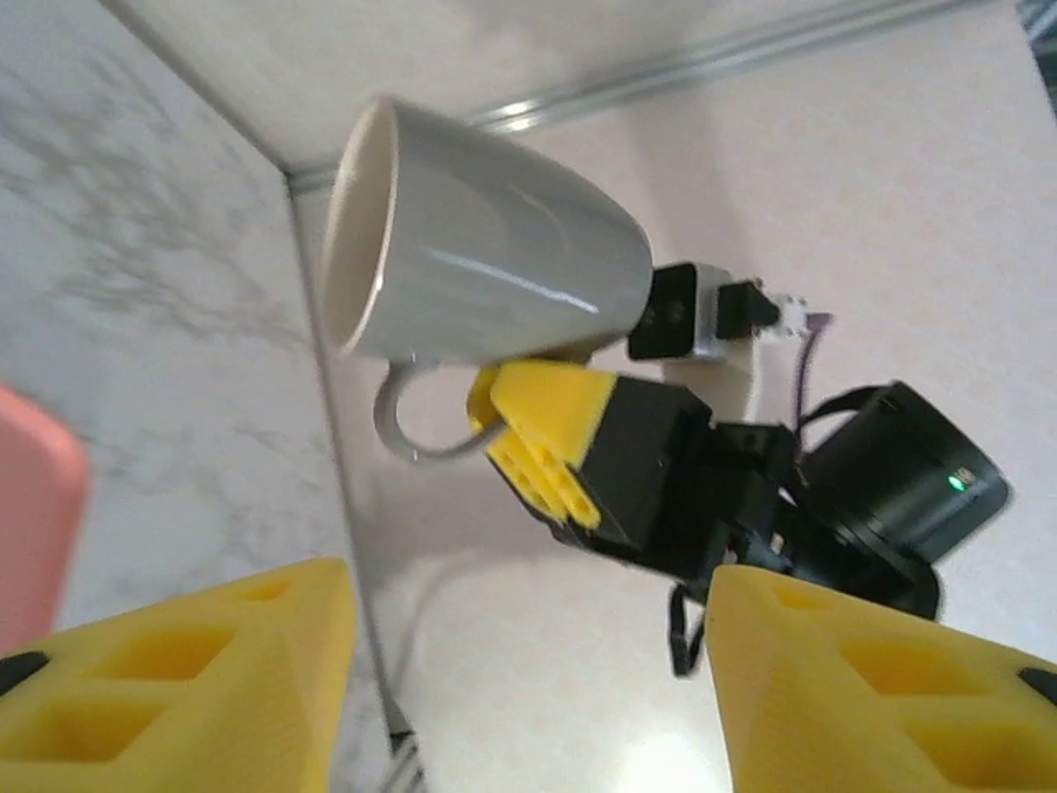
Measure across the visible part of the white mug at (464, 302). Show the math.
Actual span ≈ 9.9 cm
Edges: (326, 251), (593, 349)
Span in the image = √((593 − 326)² + (349 − 251)²) = 284 px
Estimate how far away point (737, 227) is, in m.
0.803
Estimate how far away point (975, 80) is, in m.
0.784
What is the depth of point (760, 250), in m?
0.796
